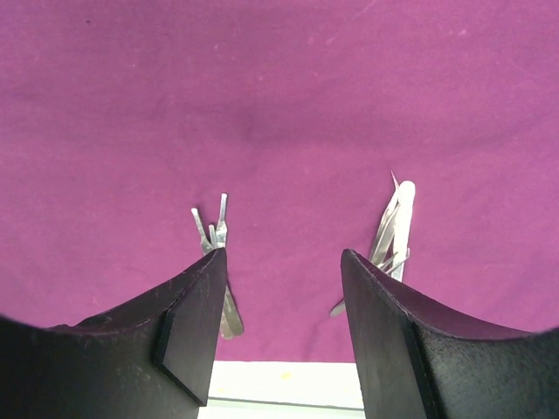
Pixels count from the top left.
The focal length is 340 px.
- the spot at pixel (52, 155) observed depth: 24 cm.
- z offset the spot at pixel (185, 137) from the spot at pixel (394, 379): 15 cm.
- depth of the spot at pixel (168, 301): 9 cm.
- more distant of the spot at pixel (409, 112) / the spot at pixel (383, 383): The spot at pixel (409, 112).
